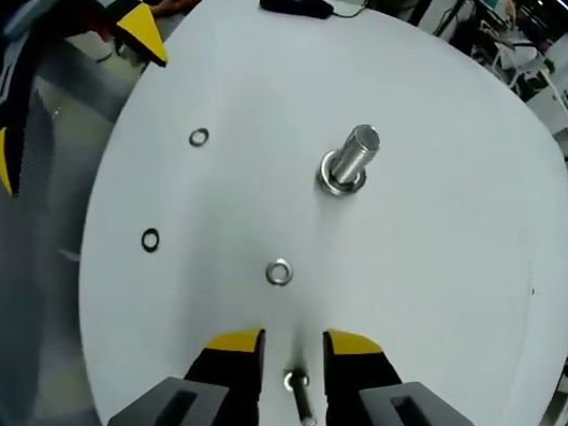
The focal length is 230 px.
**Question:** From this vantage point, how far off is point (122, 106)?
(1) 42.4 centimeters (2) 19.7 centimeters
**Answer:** 2

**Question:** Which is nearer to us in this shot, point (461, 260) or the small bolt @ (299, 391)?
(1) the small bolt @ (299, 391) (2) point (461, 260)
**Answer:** 1

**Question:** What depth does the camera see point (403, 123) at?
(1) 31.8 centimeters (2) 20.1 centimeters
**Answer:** 2

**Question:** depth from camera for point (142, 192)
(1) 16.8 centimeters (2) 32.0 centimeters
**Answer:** 1

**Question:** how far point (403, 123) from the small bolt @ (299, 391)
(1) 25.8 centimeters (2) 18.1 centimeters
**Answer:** 1

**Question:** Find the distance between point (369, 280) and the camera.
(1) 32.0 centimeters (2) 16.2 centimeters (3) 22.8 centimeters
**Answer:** 2

